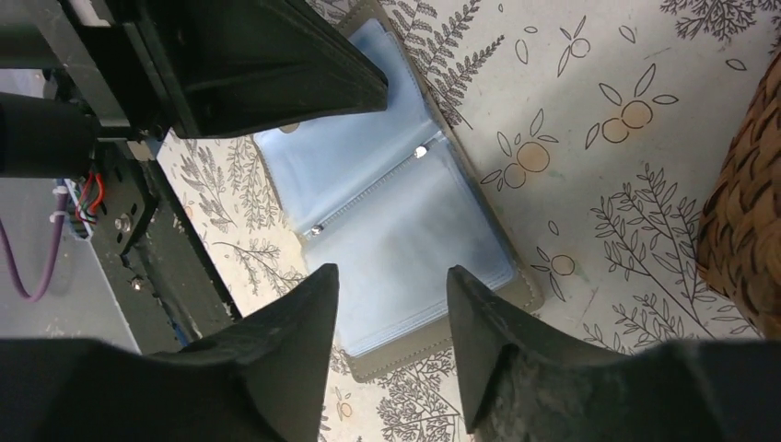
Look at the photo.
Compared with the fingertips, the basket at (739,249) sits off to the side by 3.0 inches to the right.
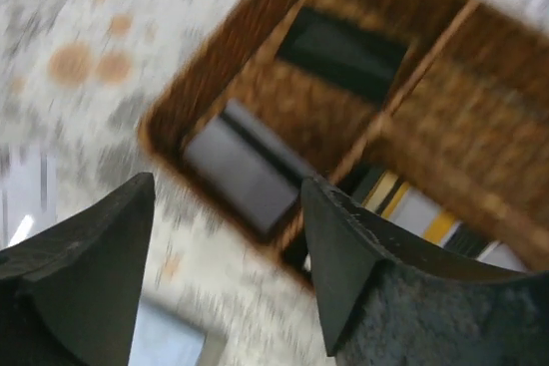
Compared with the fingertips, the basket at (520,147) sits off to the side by 7.7 inches to the right.
